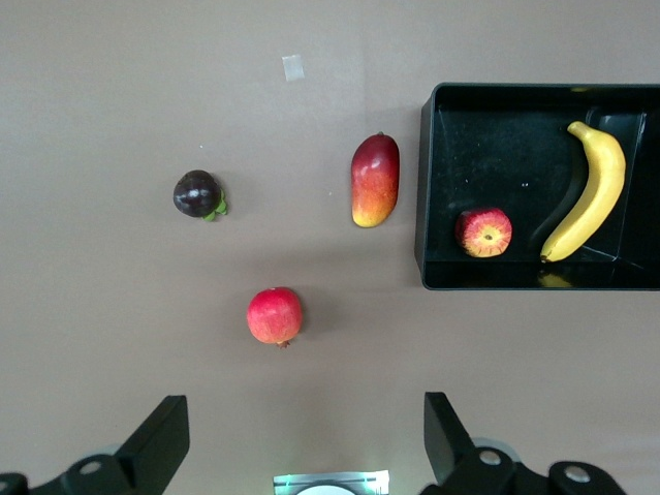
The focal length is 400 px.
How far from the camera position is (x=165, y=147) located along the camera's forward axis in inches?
21.71

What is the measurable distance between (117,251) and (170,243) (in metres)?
0.082

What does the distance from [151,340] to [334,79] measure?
0.472 m

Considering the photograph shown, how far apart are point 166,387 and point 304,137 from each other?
44.6 centimetres

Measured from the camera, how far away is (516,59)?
521mm

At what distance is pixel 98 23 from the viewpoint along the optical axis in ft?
1.696

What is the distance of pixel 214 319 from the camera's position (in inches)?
24.03

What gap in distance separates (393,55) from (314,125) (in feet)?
0.446

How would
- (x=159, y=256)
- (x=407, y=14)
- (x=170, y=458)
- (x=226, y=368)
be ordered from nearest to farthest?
1. (x=170, y=458)
2. (x=407, y=14)
3. (x=159, y=256)
4. (x=226, y=368)

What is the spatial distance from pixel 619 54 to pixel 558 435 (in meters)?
0.580

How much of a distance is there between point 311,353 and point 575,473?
21.53 inches

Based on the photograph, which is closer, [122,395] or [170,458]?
[170,458]

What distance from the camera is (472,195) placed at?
56.2 cm

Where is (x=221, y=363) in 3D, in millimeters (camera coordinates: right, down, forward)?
(-170, 182, 628)

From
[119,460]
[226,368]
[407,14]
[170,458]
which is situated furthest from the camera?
[226,368]

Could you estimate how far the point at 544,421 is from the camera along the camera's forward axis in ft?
2.116

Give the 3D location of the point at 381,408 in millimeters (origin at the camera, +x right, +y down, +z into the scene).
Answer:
(84, 261, 643)

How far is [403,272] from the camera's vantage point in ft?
1.937

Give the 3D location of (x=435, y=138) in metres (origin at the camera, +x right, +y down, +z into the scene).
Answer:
(0.144, -0.148, 0.546)

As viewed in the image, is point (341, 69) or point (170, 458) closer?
point (170, 458)

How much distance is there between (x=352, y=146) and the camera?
0.549 metres

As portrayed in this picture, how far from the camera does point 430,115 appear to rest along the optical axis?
17.73 inches

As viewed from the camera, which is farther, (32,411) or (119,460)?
(32,411)
